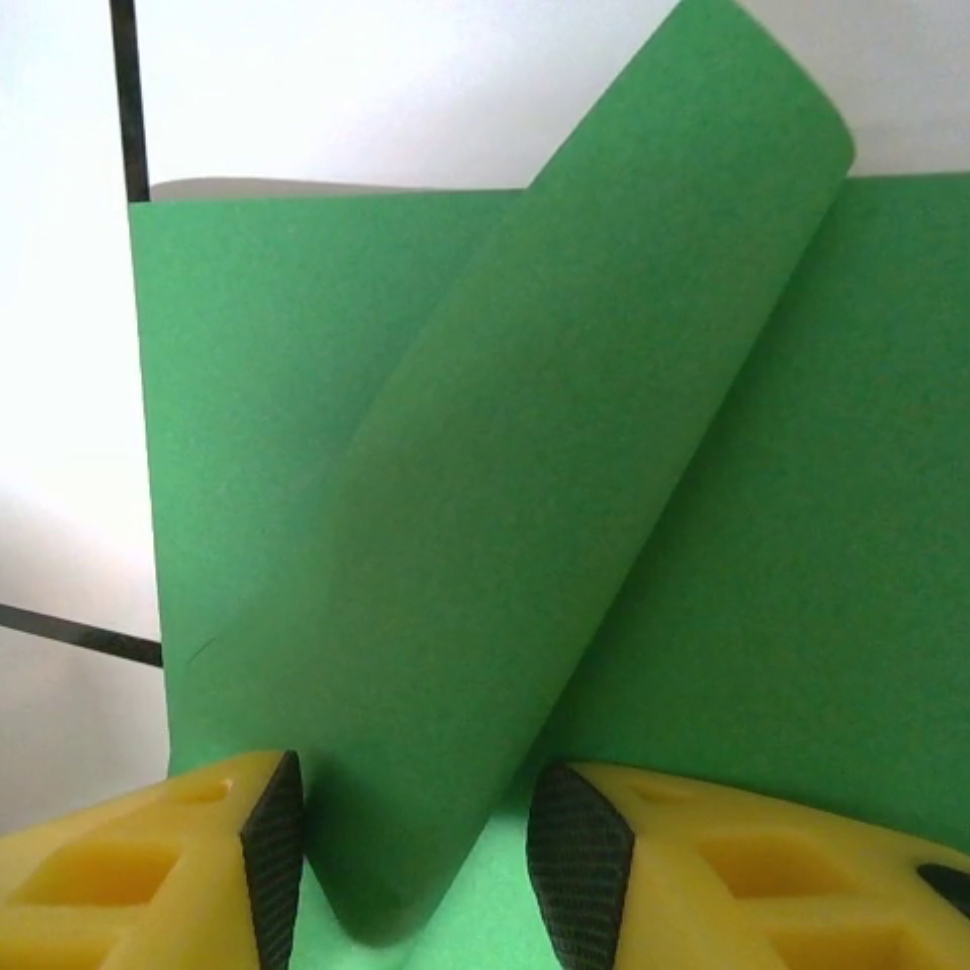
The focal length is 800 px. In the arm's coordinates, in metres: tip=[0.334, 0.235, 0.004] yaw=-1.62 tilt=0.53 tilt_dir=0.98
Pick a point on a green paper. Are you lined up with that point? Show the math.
Green paper: pixel (417, 635)
Going straight down, the gripper lands at: (437, 788)
Gap right in the image: about 0.003 m
Gap up in the image: about 0.023 m
Image right, in the arm's axes = (cos(yaw), sin(yaw)) = (cos(-1.62), sin(-1.62)) = (-0.049, -0.999)
Image up, in the arm's axes = (-sin(yaw), cos(yaw)) = (0.999, -0.049)
Move = gap right * image right + gap up * image up = 0.003 * (-0.049, -0.999) + 0.023 * (0.999, -0.049) = (0.023, -0.004) m
Goal = tip + move = (0.334, 0.235) + (0.023, -0.004) = (0.357, 0.231) m
Distance to move = sqrt(0.023^2 + (-0.004)^2) = 0.023 m
Lined up (within 0.02 m)? 0.023 >= 0.02, so no
